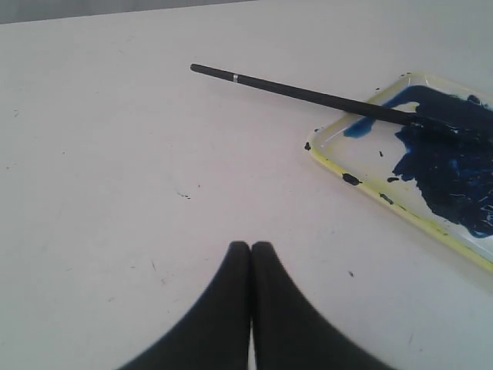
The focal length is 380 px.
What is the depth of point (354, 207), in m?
0.300
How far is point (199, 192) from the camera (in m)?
0.325
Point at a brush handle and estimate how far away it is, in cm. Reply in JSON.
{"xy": [372, 111], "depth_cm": 37.2}
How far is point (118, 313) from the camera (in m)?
0.250
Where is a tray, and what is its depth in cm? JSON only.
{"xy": [365, 159], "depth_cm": 33.6}
